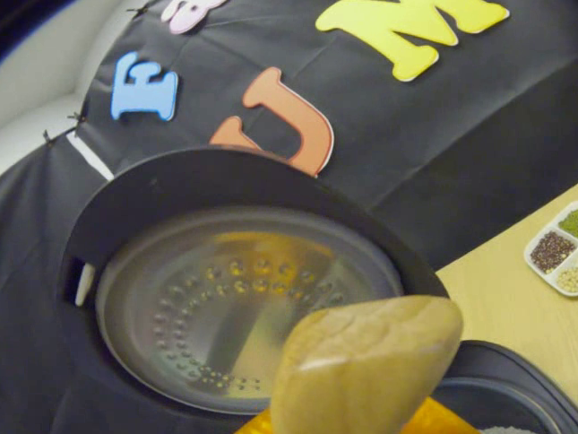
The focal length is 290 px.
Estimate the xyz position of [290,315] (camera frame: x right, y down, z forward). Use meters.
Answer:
(0.000, 0.061, 0.153)

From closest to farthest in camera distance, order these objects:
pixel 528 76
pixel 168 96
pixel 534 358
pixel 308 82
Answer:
1. pixel 534 358
2. pixel 528 76
3. pixel 308 82
4. pixel 168 96

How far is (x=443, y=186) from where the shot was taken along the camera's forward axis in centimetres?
54.2

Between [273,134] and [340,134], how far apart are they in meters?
0.156

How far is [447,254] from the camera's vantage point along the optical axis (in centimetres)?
57.9

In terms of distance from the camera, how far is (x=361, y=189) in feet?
2.042

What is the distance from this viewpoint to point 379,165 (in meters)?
0.589

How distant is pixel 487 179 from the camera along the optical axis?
1.607 feet

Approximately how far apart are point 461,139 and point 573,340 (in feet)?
1.521

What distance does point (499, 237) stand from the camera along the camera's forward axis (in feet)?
1.455

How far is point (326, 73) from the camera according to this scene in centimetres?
56.4

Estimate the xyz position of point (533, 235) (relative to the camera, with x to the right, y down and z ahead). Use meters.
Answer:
(0.409, 0.016, 0.360)

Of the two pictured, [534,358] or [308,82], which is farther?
[308,82]

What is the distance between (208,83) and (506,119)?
69.8 cm

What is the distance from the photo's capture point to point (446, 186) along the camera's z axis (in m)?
0.539

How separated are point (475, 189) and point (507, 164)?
97mm

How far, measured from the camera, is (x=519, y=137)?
1.391 ft

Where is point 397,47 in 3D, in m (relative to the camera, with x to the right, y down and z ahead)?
(0.195, -0.420, 0.481)

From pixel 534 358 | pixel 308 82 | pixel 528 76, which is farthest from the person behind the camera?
pixel 308 82

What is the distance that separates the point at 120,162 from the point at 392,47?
815 mm

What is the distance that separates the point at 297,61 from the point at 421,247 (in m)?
0.566

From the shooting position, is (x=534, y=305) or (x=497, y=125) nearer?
(x=534, y=305)

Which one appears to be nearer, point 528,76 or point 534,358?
point 534,358
